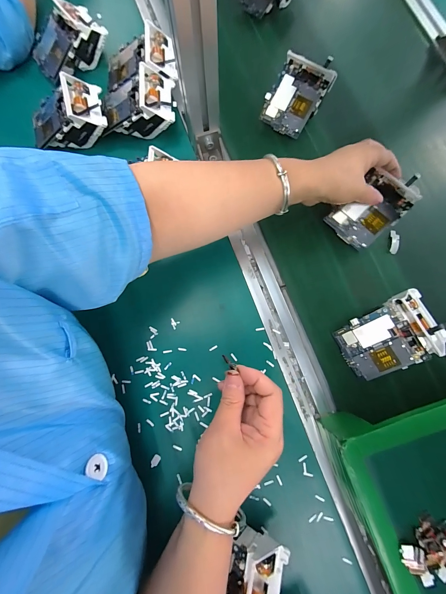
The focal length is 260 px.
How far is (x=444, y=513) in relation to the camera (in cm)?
22.5

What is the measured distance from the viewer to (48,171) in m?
0.183

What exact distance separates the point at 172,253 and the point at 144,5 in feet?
1.724

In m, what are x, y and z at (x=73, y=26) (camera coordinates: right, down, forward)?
(-0.225, -0.406, 0.379)

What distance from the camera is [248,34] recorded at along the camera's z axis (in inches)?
17.44

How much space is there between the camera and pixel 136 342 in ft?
1.125

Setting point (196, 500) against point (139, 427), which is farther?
point (139, 427)

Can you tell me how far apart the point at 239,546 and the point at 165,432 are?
0.444 ft

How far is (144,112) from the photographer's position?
34.7 cm

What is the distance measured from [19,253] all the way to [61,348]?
0.245 ft

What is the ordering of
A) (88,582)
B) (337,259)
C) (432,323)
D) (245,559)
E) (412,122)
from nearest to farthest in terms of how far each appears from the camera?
(88,582) < (245,559) < (432,323) < (337,259) < (412,122)

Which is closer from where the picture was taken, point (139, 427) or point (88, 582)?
point (88, 582)

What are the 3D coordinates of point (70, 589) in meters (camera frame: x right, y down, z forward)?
(-0.096, 0.185, 0.167)

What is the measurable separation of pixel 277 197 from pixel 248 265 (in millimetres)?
108

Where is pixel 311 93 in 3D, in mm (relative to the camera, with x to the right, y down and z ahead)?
(128, -293, 361)

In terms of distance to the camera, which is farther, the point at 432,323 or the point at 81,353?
the point at 432,323

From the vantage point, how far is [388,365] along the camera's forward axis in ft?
0.991

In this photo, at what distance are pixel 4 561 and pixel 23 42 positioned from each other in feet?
2.139

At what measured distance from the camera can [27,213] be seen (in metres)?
0.164

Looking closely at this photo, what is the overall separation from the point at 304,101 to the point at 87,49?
346mm

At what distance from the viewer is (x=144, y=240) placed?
229 millimetres

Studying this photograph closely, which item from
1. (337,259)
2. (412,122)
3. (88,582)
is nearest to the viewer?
(88,582)

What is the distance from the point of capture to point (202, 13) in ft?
0.903
